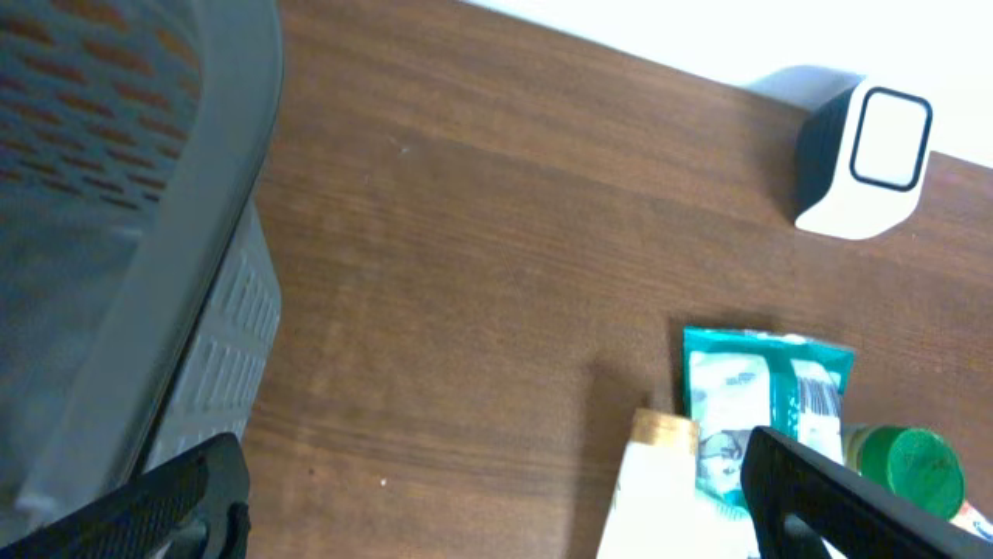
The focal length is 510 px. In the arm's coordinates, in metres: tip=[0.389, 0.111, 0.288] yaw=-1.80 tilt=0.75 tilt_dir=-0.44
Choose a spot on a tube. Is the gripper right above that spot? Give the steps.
Tube: at (660, 482)
Where the gripper would land: (421, 430)
Error right in the picture ≈ 0.171 m
Error up in the picture ≈ -0.036 m
Picture right, in the arm's axes = (cos(yaw), sin(yaw)) = (cos(-1.80), sin(-1.80)) = (-0.227, -0.974)
Picture up, in the arm's axes = (-sin(yaw), cos(yaw)) = (0.974, -0.227)
Move = error right × picture right + error up × picture up = 0.171 × (-0.227, -0.974) + (-0.036) × (0.974, -0.227) = (-0.074, -0.158) m
Goal = tip + move = (0.389, 0.111) + (-0.074, -0.158) = (0.315, -0.047) m
Distance to move = √((-0.074)² + (-0.158)²) = 0.174 m
Lined up (within 0.02 m)? 0.174 ≥ 0.02, so no
